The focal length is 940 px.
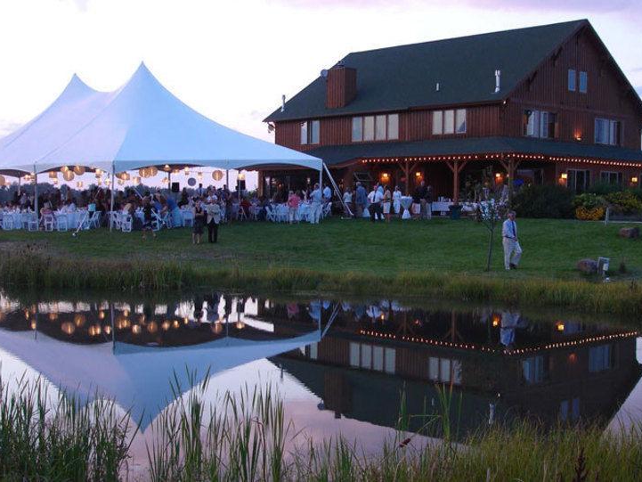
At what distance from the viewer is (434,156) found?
32421mm

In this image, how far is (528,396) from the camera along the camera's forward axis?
9.66 meters

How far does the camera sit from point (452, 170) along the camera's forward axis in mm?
32936

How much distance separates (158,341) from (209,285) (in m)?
5.77

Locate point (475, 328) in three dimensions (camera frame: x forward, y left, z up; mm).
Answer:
(13766, -2260, -1280)

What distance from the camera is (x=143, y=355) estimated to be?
11912mm

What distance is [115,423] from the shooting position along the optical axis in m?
6.64

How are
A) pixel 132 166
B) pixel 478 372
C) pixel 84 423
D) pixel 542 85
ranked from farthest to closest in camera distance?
1. pixel 542 85
2. pixel 132 166
3. pixel 478 372
4. pixel 84 423

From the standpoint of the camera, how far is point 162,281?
58.9 feet

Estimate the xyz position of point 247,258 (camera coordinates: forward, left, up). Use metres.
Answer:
(21.89, 1.71, -0.41)

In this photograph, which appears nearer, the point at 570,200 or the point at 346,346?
the point at 346,346

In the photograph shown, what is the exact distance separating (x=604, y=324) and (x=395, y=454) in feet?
29.4

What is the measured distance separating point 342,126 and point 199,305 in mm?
24036

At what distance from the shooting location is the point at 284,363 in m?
11.5

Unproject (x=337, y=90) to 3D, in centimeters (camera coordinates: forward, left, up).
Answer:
(4003, -72, 640)

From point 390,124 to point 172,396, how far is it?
28924 millimetres

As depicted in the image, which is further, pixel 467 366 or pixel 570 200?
pixel 570 200

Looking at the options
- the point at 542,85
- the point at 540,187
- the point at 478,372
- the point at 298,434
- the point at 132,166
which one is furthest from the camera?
the point at 542,85

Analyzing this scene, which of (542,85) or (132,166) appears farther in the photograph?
(542,85)

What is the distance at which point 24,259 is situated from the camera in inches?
751

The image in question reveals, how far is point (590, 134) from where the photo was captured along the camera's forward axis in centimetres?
3746

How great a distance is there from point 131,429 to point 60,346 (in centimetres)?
477

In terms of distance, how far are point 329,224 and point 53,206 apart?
896 centimetres
